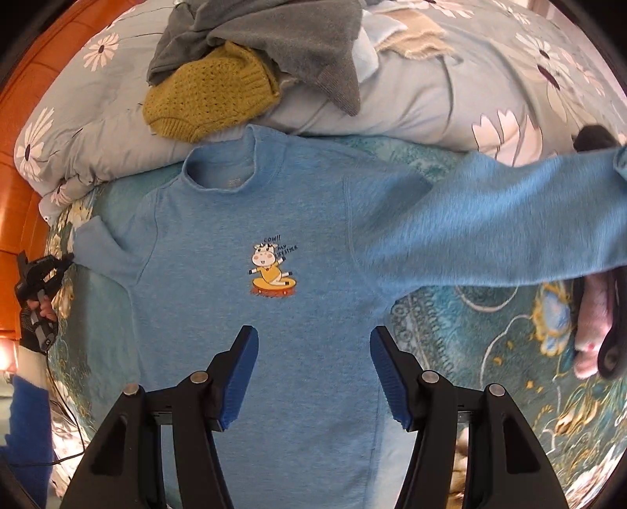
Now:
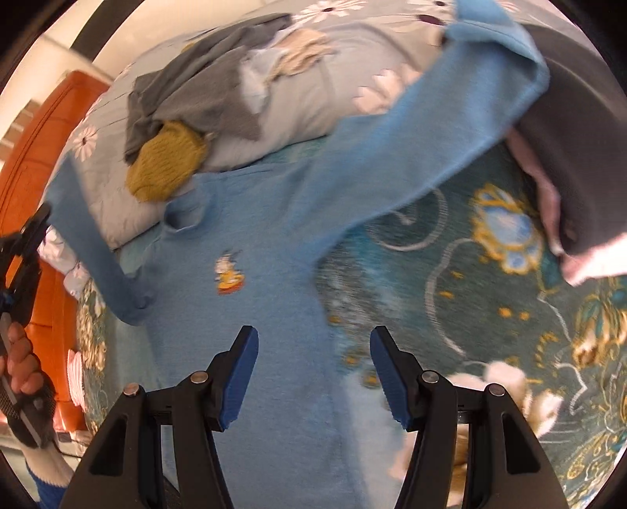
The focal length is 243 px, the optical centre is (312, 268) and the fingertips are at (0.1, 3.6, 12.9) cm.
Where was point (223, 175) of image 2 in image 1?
[289, 139]
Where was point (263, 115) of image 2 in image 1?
[365, 89]
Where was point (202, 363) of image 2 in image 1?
[202, 362]
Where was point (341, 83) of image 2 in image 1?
[463, 99]
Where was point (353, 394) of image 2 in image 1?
[391, 433]
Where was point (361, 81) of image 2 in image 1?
[485, 110]
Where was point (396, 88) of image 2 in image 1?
[514, 136]
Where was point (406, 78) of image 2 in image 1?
[525, 133]
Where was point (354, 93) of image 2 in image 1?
[475, 119]
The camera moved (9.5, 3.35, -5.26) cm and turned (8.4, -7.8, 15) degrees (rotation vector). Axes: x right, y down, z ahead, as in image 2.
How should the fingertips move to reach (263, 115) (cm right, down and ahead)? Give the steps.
In image 1: (365, 89)
Lens distortion: too large to triangulate
Depth by eye ≈ 24.7 cm
Right of the camera ≈ -5.9 cm
Down from the camera ≈ -18.5 cm
Offset = (right, down, depth) - fingertips = (-5.9, -18.5, 24.7) - (0.1, 3.6, 12.9) = (-6.0, -22.1, 11.8) cm
Between the fingers? no
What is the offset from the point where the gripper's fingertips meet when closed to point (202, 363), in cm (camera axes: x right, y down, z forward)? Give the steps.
In image 1: (202, 362)
Lens distortion: too large to triangulate
Depth by eye ≈ 26.2 cm
Right of the camera ≈ -13.7 cm
Down from the camera ≈ 11.8 cm
Offset = (right, down, depth) - fingertips = (-13.7, 11.8, 26.2) - (0.1, 3.6, 12.9) = (-13.8, 8.2, 13.3) cm
Between the fingers? no
